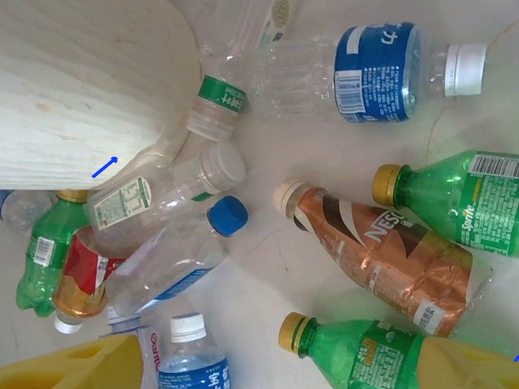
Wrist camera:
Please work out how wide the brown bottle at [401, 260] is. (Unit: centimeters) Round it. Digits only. 5
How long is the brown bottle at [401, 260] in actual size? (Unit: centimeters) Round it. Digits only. 16
